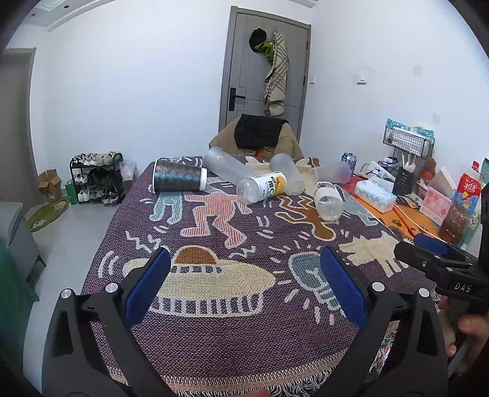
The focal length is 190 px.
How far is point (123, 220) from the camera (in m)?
0.319
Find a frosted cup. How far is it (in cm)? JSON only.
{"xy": [282, 163], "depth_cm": 58.3}
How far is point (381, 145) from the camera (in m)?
0.923
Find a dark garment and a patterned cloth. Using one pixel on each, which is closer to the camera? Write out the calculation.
Dark garment: pixel (253, 131), depth ≈ 112.3 cm
Patterned cloth: pixel (245, 312), depth ≈ 21.1 cm
Compare the depths: 21.1 < 112.3
Closer to the camera: patterned cloth
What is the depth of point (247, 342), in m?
0.171
